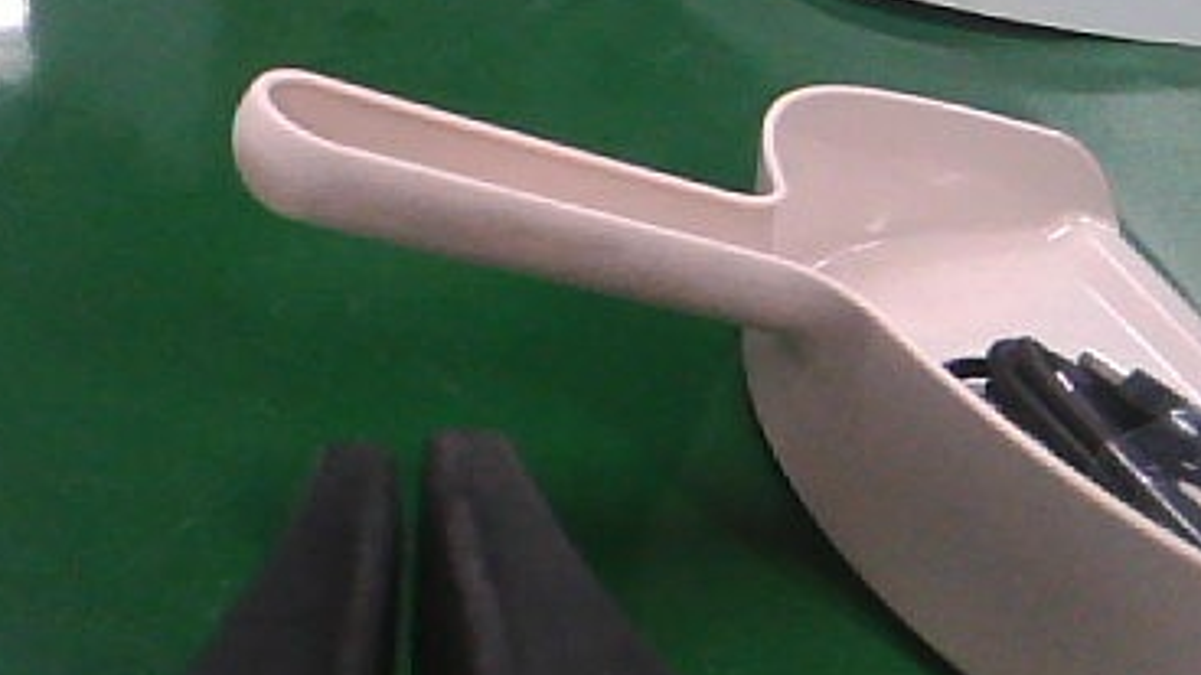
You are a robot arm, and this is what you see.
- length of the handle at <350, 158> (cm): 12.2
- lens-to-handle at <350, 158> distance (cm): 27.7
